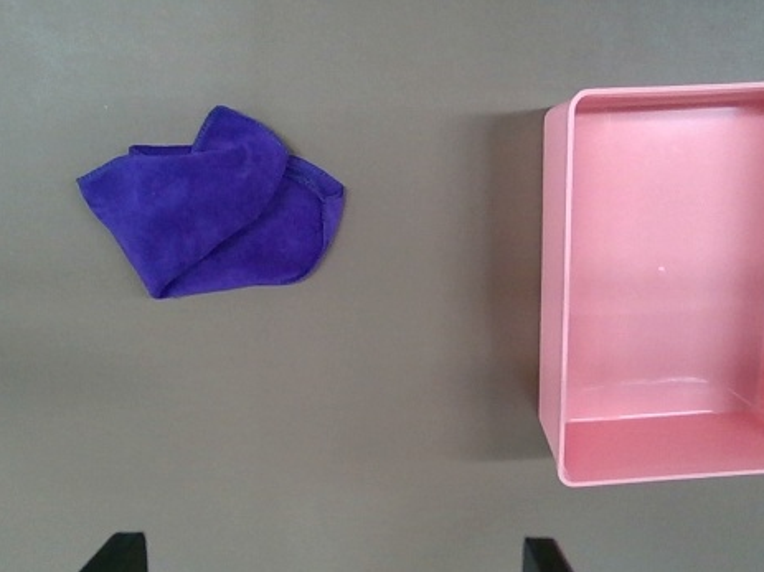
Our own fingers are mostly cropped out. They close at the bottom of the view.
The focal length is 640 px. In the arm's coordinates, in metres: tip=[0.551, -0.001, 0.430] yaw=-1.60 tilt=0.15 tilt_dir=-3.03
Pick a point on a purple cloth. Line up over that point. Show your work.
Purple cloth: pixel (223, 211)
Where the gripper would land: (356, 260)
Offset right in the picture ≈ -0.109 m
Offset up in the picture ≈ 0.049 m
Picture right, in the arm's axes = (cos(yaw), sin(yaw)) = (cos(-1.60), sin(-1.60)) = (-0.029, -1.000)
Picture up, in the arm's axes = (-sin(yaw), cos(yaw)) = (1.000, -0.029)
Move = offset right × picture right + offset up × picture up = -0.109 × (-0.029, -1.000) + 0.049 × (1.000, -0.029) = (0.052, 0.108) m
Goal = tip + move = (0.551, -0.001) + (0.052, 0.108) = (0.603, 0.107) m
Length of the move = √(0.052² + 0.108²) = 0.120 m
Lined up before the move (within 0.02 m)? 0.120 ≥ 0.02, so no
